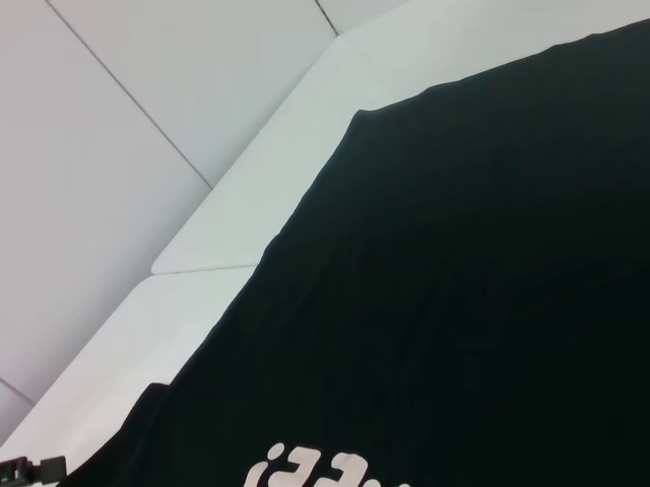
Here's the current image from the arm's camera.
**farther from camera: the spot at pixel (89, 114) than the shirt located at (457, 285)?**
Yep

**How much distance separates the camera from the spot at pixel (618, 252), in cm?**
37.6 cm

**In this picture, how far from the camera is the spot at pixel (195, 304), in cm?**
67.1 cm

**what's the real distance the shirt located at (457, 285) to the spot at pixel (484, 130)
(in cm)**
20.1 cm

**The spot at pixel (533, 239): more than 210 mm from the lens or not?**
Yep

